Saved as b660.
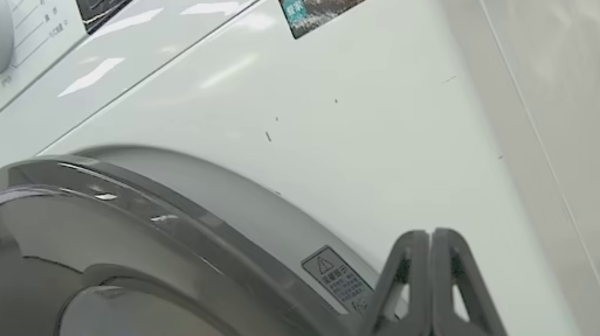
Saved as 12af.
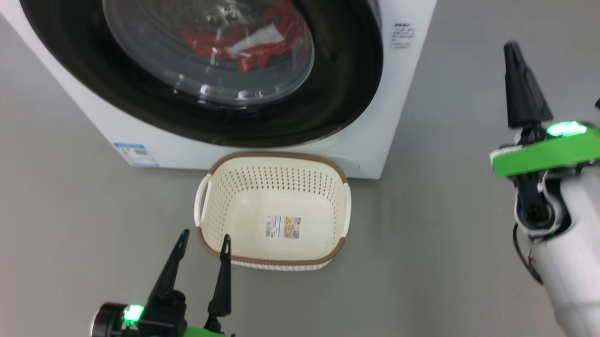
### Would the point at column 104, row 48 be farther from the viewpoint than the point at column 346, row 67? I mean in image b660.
Yes

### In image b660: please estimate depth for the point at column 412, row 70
0.229 m

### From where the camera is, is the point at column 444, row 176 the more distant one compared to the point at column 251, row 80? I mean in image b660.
No

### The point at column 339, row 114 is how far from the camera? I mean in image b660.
0.256 m

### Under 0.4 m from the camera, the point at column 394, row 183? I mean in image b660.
Yes

